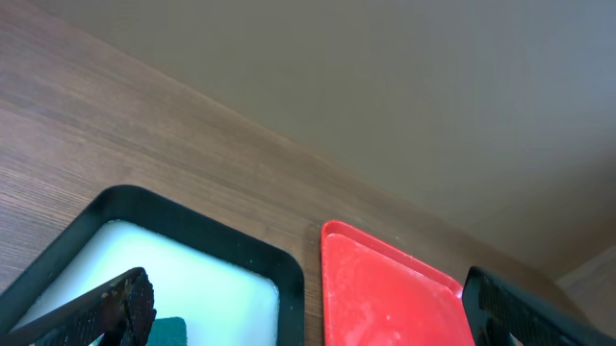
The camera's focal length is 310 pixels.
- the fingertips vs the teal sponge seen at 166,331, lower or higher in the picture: higher
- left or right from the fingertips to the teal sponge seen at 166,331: left
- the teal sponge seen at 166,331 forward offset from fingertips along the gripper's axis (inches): 2.6
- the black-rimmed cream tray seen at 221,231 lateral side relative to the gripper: left
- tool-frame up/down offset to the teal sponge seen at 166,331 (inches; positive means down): 4.3
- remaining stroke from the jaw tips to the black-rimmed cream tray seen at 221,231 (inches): 6.4
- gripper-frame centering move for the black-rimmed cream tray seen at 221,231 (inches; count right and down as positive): [-3.1, 4.0]
